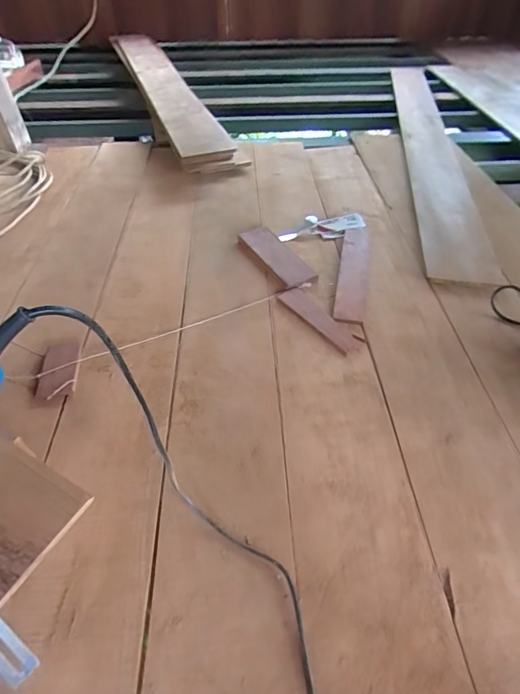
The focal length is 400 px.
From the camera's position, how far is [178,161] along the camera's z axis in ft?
4.250

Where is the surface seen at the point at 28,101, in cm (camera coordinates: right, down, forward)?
(-100.1, -106.3, 177.9)

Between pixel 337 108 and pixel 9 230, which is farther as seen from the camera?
pixel 337 108

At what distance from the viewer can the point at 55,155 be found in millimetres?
1499

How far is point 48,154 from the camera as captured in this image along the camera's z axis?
1.472 meters

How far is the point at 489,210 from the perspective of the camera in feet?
4.092

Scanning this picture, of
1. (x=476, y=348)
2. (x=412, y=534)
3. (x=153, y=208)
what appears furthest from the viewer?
(x=153, y=208)

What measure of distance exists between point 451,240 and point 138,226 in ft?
2.702

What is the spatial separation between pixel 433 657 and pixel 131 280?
2.912 feet

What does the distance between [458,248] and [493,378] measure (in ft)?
1.373

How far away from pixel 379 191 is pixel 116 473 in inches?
41.94

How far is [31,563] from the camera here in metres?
0.466

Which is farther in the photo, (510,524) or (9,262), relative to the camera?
(9,262)

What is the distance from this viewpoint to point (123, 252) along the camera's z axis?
1027 millimetres

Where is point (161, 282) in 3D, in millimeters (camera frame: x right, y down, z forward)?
(-235, -153, 965)

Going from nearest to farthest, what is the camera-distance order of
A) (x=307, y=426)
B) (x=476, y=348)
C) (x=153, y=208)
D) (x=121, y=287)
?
(x=307, y=426) → (x=476, y=348) → (x=121, y=287) → (x=153, y=208)

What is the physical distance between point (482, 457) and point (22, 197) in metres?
1.360

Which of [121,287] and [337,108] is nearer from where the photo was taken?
[121,287]

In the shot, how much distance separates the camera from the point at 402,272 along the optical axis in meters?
0.985

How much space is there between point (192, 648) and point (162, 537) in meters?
0.140

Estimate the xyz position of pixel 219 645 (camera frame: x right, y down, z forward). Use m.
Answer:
(-0.050, 0.366, 0.483)

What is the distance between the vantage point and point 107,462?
0.635m

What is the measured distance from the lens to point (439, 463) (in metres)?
0.632
